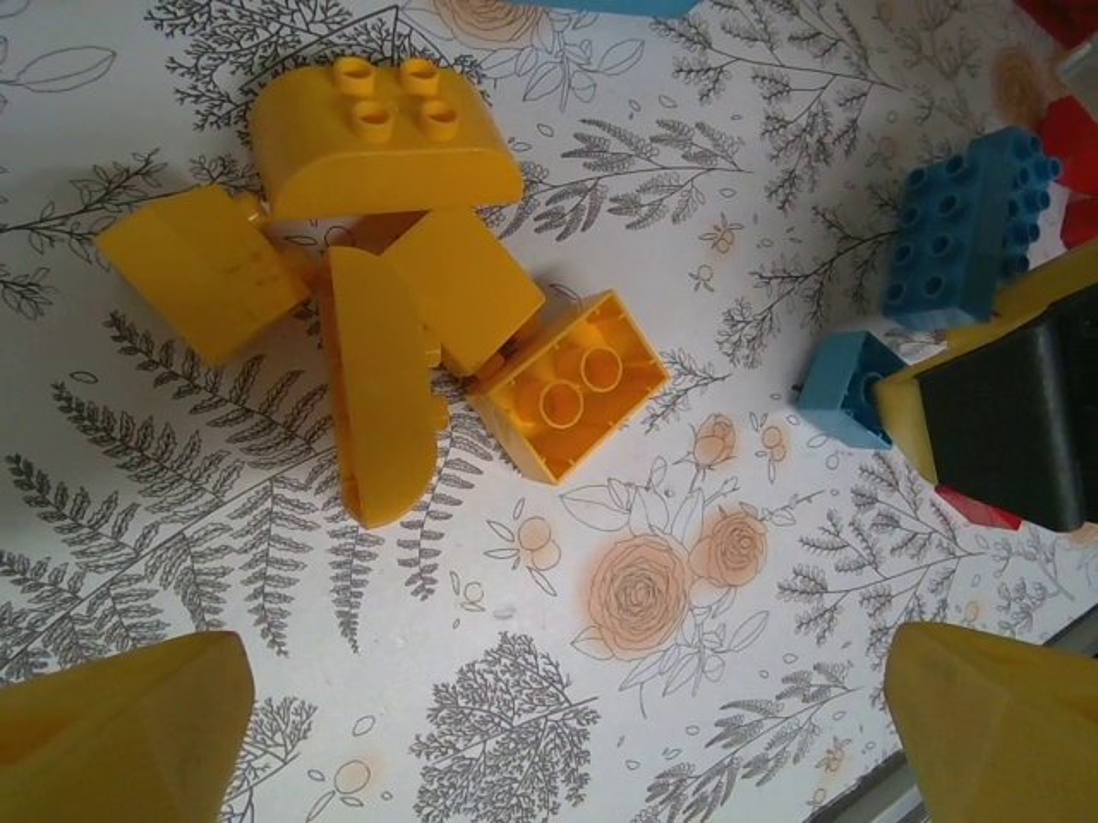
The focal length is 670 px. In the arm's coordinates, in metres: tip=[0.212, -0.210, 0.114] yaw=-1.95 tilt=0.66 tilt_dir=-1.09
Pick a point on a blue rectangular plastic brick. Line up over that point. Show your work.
Blue rectangular plastic brick: at (970, 213)
Spot straight below the gripper: (400, 549)
Offset right in the picture ≈ 0.201 m
Offset up in the picture ≈ 0.109 m
Picture right, in the arm's axes = (cos(yaw), sin(yaw)) = (cos(-1.95), sin(-1.95)) = (-0.370, -0.929)
Picture up, in the arm's axes = (-sin(yaw), cos(yaw)) = (0.929, -0.370)
Move = offset right * picture right + offset up * picture up = 0.201 * (-0.370, -0.929) + 0.109 * (0.929, -0.370) = (0.027, -0.227) m
Target = tip + move = (0.212, -0.210) + (0.027, -0.227) = (0.239, -0.437) m
Distance to move = sqrt(0.027^2 + (-0.227)^2) = 0.229 m
Lined up to begin with (within 0.02 m)? 0.229 >= 0.02, so no
